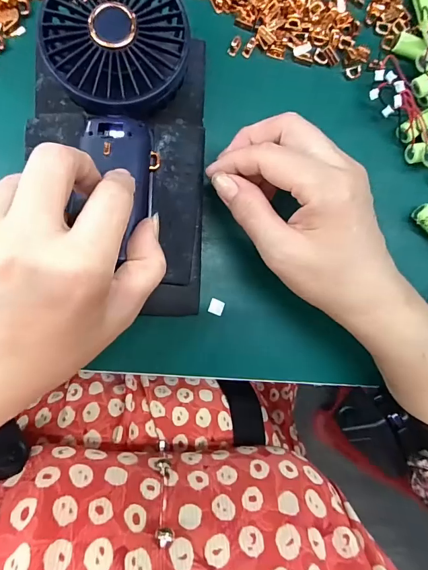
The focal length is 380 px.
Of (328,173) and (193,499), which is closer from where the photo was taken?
(328,173)

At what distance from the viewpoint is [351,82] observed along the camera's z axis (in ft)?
0.95

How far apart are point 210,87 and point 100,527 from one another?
28.9 centimetres

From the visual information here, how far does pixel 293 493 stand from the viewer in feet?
0.78

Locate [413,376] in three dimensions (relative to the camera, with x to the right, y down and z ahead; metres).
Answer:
(0.120, 0.055, 0.237)

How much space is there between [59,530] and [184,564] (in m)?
0.07

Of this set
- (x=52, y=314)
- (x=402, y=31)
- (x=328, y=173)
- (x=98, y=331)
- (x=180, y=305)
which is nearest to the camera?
(x=52, y=314)

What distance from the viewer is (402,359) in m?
0.23

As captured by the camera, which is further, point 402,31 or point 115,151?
point 402,31

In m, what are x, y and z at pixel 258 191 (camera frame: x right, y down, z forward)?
(0.025, -0.054, 0.218)

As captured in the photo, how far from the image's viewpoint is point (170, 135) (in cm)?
24.1

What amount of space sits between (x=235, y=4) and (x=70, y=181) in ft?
0.69

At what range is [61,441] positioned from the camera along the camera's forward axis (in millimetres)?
283

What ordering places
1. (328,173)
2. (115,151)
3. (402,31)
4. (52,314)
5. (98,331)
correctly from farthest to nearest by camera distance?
1. (402,31)
2. (115,151)
3. (328,173)
4. (98,331)
5. (52,314)

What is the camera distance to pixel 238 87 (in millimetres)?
286

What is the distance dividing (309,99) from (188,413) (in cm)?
26.5

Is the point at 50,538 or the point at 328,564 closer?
the point at 50,538

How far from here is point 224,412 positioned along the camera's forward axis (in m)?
0.32

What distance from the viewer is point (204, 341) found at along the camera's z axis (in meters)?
0.28

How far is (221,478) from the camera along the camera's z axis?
24.5 cm

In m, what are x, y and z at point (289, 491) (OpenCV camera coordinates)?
(0.045, 0.125, 0.238)

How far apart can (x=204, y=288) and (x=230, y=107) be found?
141 mm

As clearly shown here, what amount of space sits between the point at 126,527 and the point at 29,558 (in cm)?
4.6
